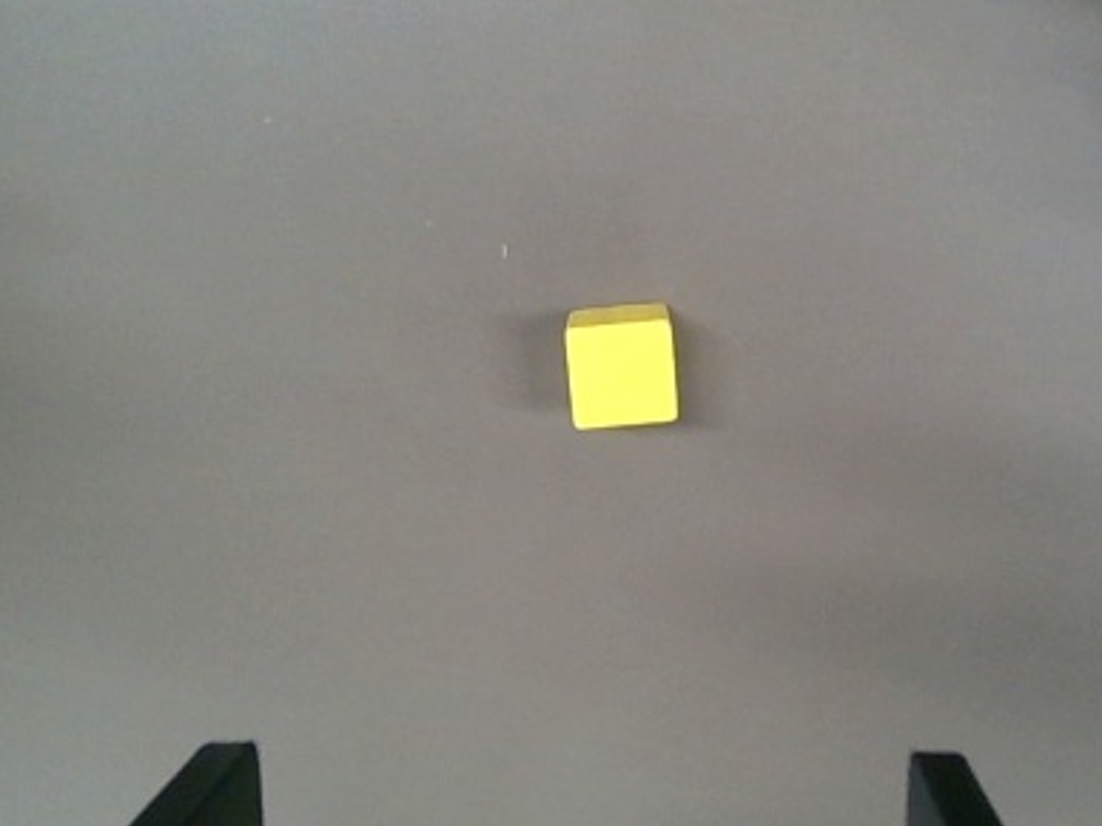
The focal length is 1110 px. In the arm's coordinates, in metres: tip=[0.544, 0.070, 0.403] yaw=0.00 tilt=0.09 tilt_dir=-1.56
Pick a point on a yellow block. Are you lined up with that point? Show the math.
Yellow block: pixel (619, 346)
Going straight down, the gripper lands at: (635, 350)
Offset right in the image: about -0.008 m
Offset up in the image: about 0.002 m
Image right, in the arm's axes = (cos(yaw), sin(yaw)) = (cos(0.00), sin(0.00)) = (1.000, 0.000)
Image up, in the arm's axes = (-sin(yaw), cos(yaw)) = (0.000, 1.000)
Move = offset right * image right + offset up * image up = -0.008 * (1.000, 0.000) + 0.002 * (0.000, 1.000) = (-0.008, 0.002) m
New position = tip + move = (0.544, 0.070) + (-0.008, 0.002) = (0.536, 0.072) m
Distance to move = sqrt((-0.008)^2 + 0.002^2) = 0.008 m
Lined up (within 0.02 m)? 0.008 < 0.02, so yes
